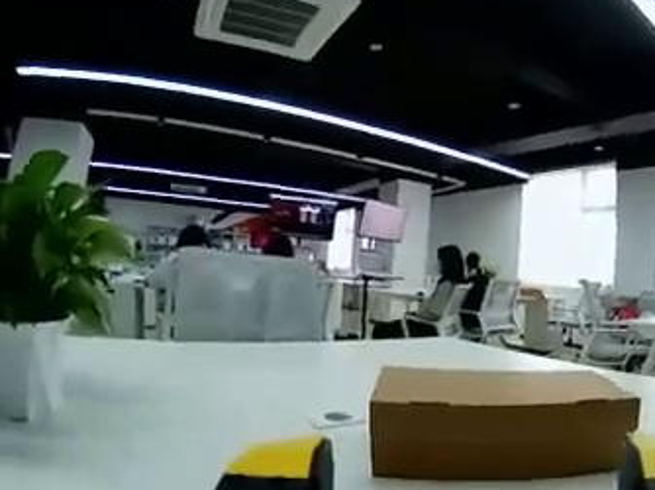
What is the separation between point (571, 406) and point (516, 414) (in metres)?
0.061

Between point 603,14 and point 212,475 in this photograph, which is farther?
point 603,14

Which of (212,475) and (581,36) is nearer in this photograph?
(212,475)

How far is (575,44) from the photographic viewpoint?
2514 mm

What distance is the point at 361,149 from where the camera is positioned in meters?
5.461

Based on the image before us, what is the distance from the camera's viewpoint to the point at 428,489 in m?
0.363

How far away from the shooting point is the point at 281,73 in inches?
142.45

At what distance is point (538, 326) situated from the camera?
13.856 feet

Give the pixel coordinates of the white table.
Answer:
(46,465)

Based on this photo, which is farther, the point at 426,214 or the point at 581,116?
the point at 426,214

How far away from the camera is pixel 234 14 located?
236.4 cm

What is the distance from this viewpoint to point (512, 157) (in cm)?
504.5

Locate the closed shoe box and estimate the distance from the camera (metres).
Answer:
(501,420), 0.363 metres

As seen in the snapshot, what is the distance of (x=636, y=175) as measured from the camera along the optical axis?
4.042m

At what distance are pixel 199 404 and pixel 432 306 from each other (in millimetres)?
2767

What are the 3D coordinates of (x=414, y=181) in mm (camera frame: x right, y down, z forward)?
(1208, -901, 5692)

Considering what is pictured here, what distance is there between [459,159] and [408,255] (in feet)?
4.774

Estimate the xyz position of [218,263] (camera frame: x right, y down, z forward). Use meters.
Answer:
(-0.330, 0.051, 1.209)

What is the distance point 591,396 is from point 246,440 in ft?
1.376
